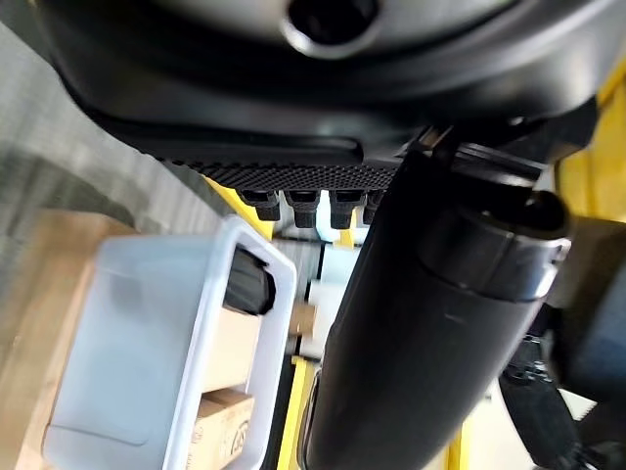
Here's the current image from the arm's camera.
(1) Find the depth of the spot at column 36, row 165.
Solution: 475 mm
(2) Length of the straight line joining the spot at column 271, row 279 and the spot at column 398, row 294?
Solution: 693 mm
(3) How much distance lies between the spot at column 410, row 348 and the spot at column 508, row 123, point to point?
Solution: 46 mm
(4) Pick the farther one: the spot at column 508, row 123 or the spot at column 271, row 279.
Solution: the spot at column 271, row 279
